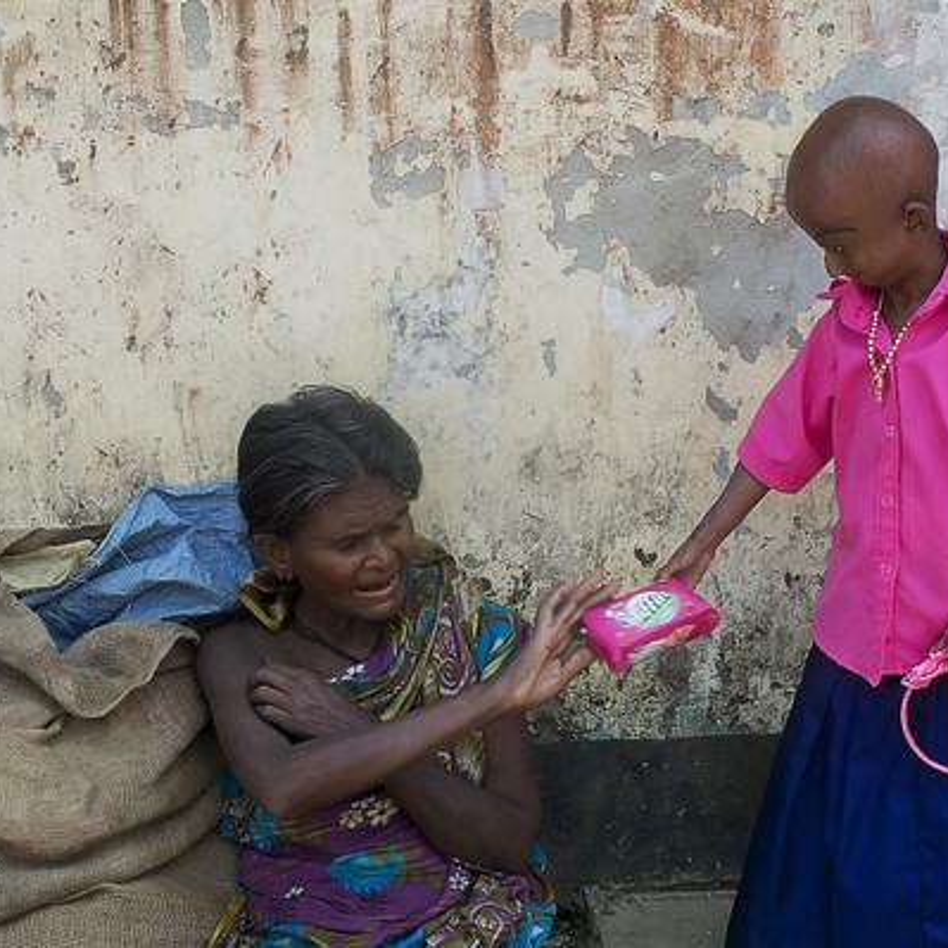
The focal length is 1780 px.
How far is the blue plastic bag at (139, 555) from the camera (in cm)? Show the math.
Endpoints: (19, 596), (250, 547)
Real size: about 38.0 cm
Size in the image = sqrt((250 - 19)^2 + (596 - 547)^2) = 236 px
Distance = focal length * real size / size in the image = 1780 * 38.0 / 236 = 286.6 cm
